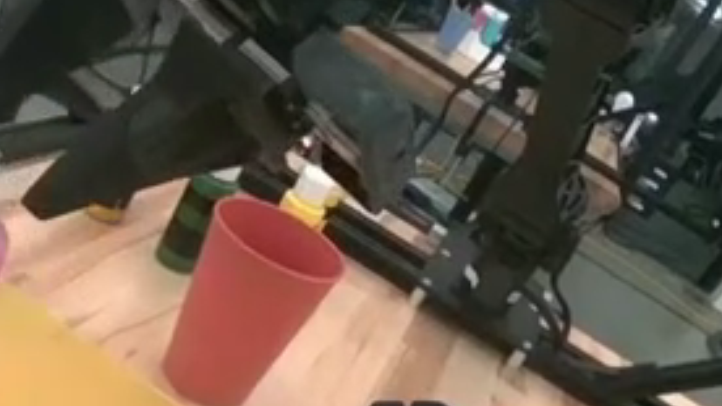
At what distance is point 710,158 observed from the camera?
89.35 inches

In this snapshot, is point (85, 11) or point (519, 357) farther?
point (519, 357)

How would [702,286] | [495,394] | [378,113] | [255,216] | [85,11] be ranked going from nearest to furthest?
[378,113]
[85,11]
[255,216]
[495,394]
[702,286]

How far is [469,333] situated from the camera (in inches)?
31.07

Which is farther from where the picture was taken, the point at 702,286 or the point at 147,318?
the point at 702,286

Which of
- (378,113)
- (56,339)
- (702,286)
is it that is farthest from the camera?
(702,286)

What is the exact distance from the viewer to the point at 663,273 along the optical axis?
3.956m

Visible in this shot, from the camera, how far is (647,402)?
79.8cm

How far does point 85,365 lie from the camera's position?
14.55 inches

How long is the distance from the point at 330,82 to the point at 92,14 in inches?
4.14

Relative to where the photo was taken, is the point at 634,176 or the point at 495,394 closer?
the point at 495,394

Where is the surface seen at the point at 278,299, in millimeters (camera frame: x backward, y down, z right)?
(-454, 52, -45)

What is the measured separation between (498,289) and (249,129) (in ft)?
1.817

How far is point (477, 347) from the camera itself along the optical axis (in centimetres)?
77.5

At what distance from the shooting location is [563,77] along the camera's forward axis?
0.625m

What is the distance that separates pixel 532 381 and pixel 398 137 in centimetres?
58.0

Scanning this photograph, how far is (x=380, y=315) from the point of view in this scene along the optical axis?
2.388 ft

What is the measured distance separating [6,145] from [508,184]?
41.0cm

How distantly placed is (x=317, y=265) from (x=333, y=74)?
0.275 meters

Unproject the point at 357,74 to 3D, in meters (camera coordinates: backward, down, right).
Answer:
(-0.231, -0.034, -0.001)

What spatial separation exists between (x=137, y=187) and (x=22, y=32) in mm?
61

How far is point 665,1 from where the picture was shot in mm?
543

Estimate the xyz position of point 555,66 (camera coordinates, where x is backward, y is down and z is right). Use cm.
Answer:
(-62.1, -9.6, 13.9)
